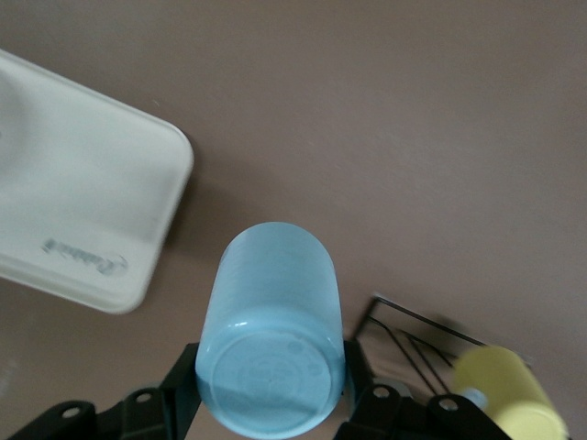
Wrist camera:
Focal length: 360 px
I'd like the distance from the camera to the spot at x=439, y=341.
About 44.5 cm
I'd like the distance from the camera to the spot at x=493, y=42.
About 37.2 cm
I'd like the distance from the camera to the spot at x=194, y=335.
About 42.0 cm
I'd like the distance from the camera to the spot at x=119, y=16.
About 34.1 cm
I'd like the distance from the camera to the spot at x=115, y=375.
About 42.3 cm
I'd like the distance from the camera to the spot at x=282, y=315.
About 12.6 cm
How far does the spot at x=484, y=211 lie from the point of view of this shot?
About 41.4 cm
How far is it from the spot at x=115, y=375 over to the spot at x=119, y=16?
About 39.5 cm
